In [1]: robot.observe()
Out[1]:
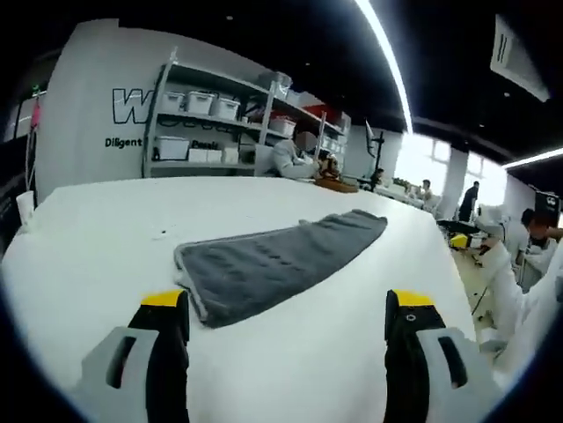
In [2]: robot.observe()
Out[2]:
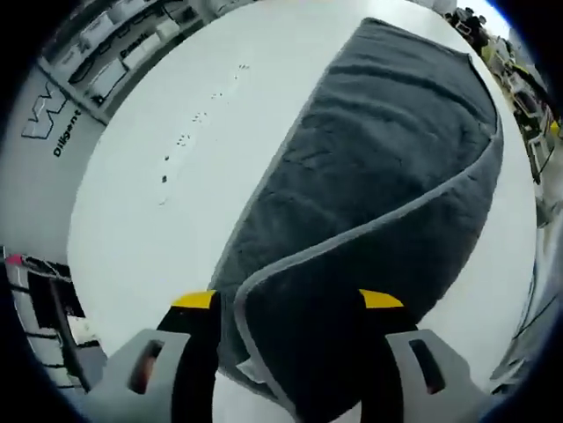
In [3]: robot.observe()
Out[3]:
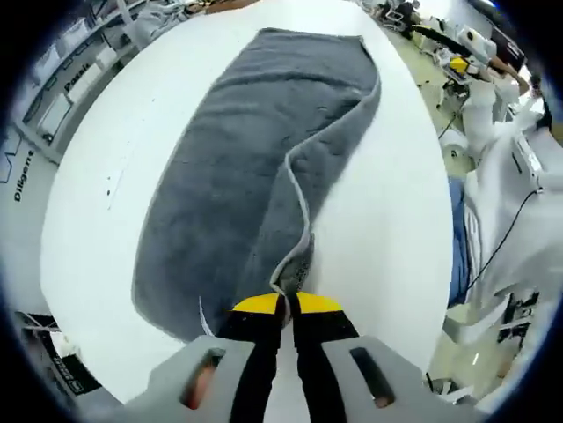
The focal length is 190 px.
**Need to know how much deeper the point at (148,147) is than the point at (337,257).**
~52 millimetres

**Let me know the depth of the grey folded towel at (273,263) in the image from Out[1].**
~295 millimetres

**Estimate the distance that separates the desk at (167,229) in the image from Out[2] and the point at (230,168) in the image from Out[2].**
~109 millimetres

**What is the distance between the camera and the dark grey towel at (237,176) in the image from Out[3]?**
~222 millimetres

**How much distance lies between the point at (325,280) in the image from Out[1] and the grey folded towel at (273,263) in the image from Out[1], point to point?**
~93 millimetres

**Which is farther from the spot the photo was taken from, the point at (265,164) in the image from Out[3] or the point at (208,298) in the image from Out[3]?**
the point at (265,164) in the image from Out[3]

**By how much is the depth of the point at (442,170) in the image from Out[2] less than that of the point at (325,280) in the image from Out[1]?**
151 millimetres

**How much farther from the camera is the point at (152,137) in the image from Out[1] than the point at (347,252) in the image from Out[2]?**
1236 millimetres

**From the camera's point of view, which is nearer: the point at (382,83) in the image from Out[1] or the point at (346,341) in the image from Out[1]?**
the point at (346,341) in the image from Out[1]

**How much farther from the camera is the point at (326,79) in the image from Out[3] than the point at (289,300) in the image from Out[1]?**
41 millimetres

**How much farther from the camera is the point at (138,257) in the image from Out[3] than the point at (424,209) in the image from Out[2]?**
63 millimetres

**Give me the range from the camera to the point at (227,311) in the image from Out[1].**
~174 millimetres

